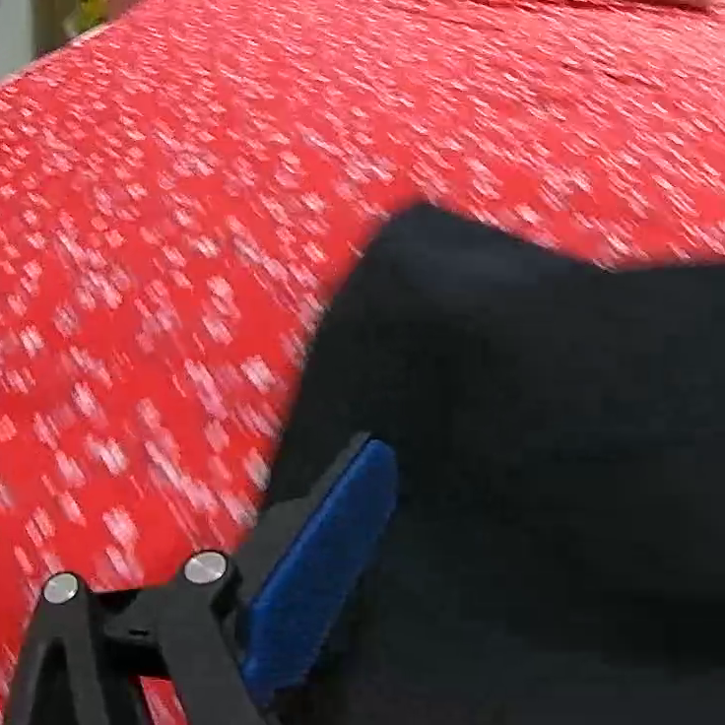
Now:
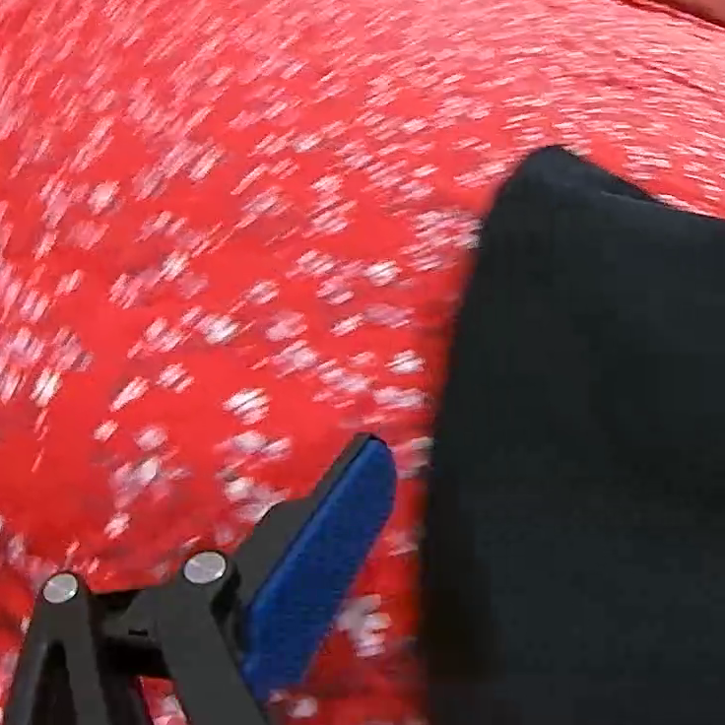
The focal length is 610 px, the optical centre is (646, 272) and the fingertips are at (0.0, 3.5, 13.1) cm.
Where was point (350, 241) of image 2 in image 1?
[241, 344]
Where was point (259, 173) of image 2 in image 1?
[162, 285]
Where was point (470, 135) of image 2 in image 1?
[375, 197]
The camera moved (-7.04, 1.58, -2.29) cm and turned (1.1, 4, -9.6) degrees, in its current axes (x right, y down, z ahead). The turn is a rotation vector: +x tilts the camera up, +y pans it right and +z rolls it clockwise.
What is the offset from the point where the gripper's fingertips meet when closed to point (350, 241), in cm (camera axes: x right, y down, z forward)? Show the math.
Match in image 1: (241, 344)
Lens distortion: too large to triangulate
Estimated depth ≈ 22.5 cm
Right of the camera ≈ -11.9 cm
Down from the camera ≈ -1.2 cm
Offset = (right, down, depth) − fingertips = (-11.9, -1.2, 22.5) − (0.0, 3.5, 13.1) = (-11.9, -4.7, 9.4) cm
Would closing now pinch that exact spot? no
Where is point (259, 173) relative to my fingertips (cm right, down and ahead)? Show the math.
Match in image 1: (162, 285)
Lens distortion: too large to triangulate
Estimated depth ≈ 23.2 cm
Right of the camera ≈ -17.4 cm
Down from the camera ≈ -4.5 cm
Offset = (right, down, depth) − fingertips = (-17.4, -4.5, 23.2) − (0.0, 3.5, 13.1) = (-17.4, -8.0, 10.1) cm
Would closing now pinch that exact spot? no
